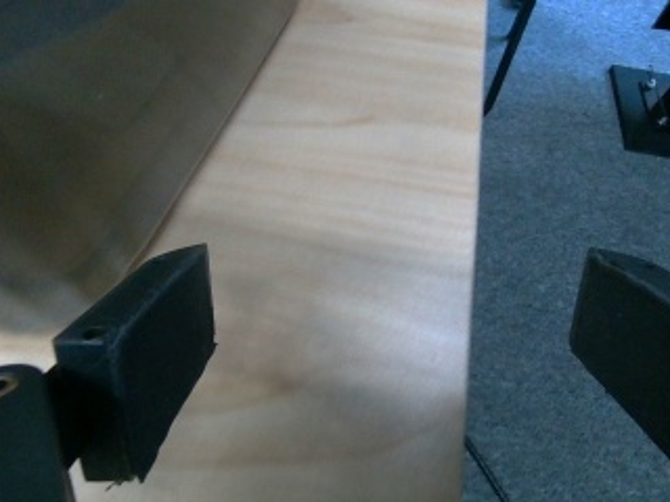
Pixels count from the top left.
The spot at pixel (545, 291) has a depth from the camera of 33.2in.
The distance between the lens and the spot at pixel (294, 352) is 5.0in.
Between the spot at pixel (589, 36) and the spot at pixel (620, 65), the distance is 6.1in.
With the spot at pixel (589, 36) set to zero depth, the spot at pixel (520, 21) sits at -10.4in.
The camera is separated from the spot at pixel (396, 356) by 5.0in.
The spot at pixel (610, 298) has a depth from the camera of 3.1in.
